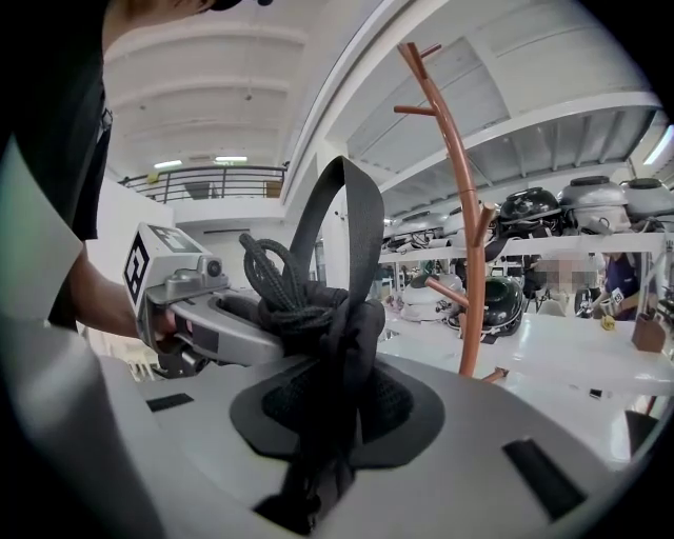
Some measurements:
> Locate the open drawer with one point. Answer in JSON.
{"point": null}
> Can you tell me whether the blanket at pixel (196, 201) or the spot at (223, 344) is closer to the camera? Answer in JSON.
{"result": null}
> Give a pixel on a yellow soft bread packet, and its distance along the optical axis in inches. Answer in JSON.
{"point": null, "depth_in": null}
> Find the distance between the coat rack at pixel (472, 213) and the camera. [inches] Answer in JSON.
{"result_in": 9.0}
> Of the two, the spot at (400, 170) and the spot at (467, 207), which is closest to the camera? Answer in JSON.
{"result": "spot at (467, 207)"}
